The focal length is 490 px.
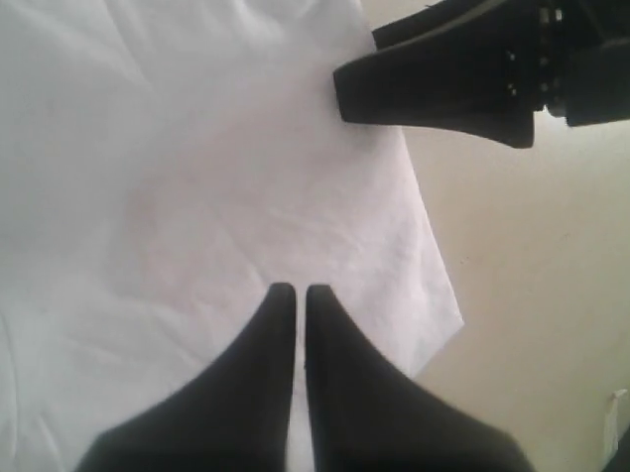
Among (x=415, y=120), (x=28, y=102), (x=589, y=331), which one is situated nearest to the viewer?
(x=28, y=102)

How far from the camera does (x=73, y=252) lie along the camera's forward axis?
180 mm

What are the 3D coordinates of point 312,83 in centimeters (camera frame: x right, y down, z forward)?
(-0.1, -7.5, 23.6)

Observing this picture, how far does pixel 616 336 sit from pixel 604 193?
0.383ft

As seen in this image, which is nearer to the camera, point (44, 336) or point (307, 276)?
point (44, 336)

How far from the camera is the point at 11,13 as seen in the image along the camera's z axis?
6.64 inches

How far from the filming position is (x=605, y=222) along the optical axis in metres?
0.393

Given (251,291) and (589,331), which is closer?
(251,291)

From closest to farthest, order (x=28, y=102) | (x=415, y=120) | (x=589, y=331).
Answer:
(x=28, y=102), (x=415, y=120), (x=589, y=331)

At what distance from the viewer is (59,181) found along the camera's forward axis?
17.7cm

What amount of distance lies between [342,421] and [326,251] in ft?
0.599

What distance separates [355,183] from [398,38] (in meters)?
0.074

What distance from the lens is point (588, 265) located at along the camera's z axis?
0.378 metres

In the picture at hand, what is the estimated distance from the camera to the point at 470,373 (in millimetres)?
301

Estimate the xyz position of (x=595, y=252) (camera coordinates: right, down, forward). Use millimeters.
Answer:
(217, 12, 384)

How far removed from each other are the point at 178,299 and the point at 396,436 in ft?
0.524

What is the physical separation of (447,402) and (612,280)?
0.670 feet

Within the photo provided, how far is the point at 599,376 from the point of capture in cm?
39.1

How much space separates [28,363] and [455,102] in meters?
0.185

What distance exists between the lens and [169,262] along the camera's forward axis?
0.653 feet

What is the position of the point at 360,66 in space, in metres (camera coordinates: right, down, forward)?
(0.020, -0.075, 0.214)

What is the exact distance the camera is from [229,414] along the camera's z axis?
0.203 feet

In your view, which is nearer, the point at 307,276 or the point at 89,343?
the point at 89,343
